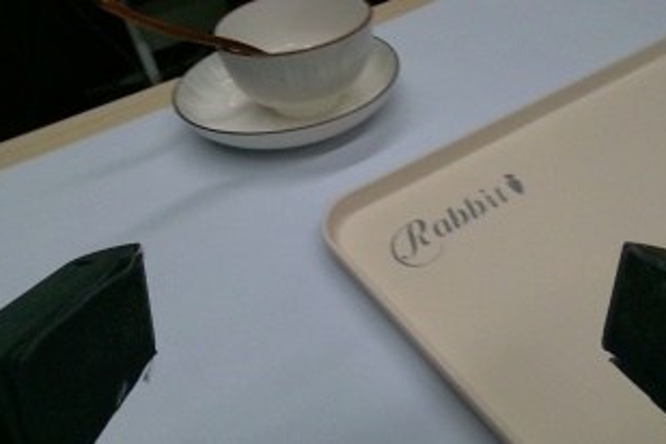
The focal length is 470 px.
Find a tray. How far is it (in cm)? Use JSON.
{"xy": [651, 158], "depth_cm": 29.6}
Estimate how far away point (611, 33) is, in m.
0.426
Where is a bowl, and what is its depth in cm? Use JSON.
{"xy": [315, 33], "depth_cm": 37.7}
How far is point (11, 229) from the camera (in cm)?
32.3
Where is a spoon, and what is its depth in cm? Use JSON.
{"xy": [216, 39], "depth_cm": 30.6}
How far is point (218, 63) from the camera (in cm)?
41.4
